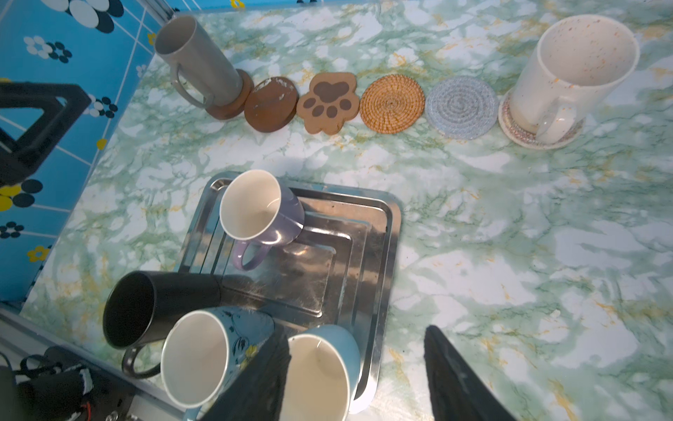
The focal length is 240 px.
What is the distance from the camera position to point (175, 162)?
469 mm

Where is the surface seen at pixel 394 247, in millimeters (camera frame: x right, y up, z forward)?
(54, -56, 319)

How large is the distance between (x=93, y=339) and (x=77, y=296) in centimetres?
9.1

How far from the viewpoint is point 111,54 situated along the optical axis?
1.899ft

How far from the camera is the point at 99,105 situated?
0.573 meters

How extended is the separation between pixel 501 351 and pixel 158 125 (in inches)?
28.43

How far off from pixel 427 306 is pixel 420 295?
1.5 cm

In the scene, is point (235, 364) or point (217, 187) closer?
point (235, 364)

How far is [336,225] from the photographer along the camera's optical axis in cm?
35.5

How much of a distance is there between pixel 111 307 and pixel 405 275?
1.224ft

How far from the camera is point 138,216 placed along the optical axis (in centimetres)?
44.9

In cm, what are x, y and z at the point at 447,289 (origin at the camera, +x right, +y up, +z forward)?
(11.7, -10.2, 30.0)

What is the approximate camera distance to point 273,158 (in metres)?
0.419

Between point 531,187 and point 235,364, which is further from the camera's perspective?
point 531,187

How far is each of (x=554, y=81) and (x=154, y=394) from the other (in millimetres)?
642

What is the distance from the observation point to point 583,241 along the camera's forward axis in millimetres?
284

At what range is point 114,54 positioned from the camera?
584mm

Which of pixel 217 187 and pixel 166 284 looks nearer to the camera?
pixel 166 284

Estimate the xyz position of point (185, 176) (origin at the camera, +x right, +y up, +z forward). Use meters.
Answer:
(-0.328, 0.051, 0.453)

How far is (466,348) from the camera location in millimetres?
278

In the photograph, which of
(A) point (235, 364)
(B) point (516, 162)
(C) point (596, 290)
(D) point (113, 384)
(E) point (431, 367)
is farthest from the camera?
(D) point (113, 384)

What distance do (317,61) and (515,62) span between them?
0.343 m

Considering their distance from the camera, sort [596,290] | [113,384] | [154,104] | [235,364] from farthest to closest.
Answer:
[154,104]
[113,384]
[596,290]
[235,364]
